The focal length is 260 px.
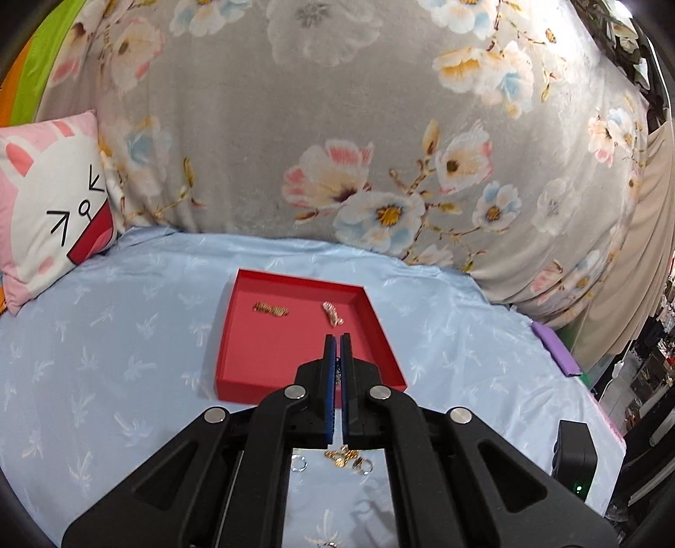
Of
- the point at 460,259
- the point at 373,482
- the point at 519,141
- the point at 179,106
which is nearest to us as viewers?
the point at 373,482

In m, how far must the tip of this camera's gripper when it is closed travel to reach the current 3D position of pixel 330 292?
0.371

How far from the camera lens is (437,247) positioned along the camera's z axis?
2.289 feet

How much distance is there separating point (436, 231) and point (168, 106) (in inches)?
28.14

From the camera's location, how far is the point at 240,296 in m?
0.449

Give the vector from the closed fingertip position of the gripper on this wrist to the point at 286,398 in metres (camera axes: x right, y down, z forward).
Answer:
(-0.016, 0.004, -0.057)

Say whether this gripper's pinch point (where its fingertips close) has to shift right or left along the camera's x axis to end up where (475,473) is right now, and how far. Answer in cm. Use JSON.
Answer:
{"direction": "right", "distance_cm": 3.3}

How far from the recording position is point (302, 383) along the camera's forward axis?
87 mm

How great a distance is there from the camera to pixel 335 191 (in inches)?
22.06

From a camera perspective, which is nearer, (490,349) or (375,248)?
(490,349)

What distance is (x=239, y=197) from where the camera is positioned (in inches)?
21.02

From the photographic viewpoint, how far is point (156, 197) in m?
0.483

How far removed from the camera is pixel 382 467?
0.803 feet

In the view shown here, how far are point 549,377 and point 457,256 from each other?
18.00 inches

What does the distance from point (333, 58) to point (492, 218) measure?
0.580 metres

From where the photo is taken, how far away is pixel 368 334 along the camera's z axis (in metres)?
0.448

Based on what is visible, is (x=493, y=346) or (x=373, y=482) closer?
(x=373, y=482)

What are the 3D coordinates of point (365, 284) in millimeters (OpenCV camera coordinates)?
(62, 24, 577)

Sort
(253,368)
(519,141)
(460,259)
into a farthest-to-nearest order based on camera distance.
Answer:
(460,259) > (519,141) > (253,368)

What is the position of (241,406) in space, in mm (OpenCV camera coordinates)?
(-117, 162, 269)

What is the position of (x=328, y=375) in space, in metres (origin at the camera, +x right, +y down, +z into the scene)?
(-0.003, 0.037, 0.089)

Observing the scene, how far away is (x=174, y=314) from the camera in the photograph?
35.7 cm

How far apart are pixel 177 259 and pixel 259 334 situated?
23.8cm

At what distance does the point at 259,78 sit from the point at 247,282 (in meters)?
0.392

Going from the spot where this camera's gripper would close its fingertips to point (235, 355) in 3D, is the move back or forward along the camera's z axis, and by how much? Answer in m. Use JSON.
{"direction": "forward", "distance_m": 0.205}

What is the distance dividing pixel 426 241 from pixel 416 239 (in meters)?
0.034

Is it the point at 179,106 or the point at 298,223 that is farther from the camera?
the point at 298,223
